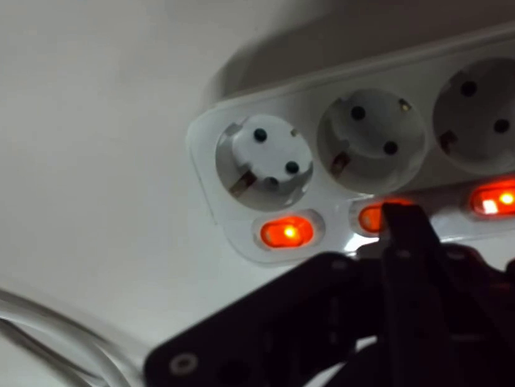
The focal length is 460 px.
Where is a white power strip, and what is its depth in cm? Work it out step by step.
Pixel: (473, 101)
Endpoints: (449, 41), (493, 233)
Apparent size = √((493 - 449)² + (233 - 41)²) = 197 px
Physical size ≈ 7.3 cm
Depth = focal length · physical size / apparent size = 460 · 7.3 / 197 = 17.0 cm
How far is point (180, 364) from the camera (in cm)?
8.5
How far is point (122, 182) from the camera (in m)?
0.24
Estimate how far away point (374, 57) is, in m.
0.18
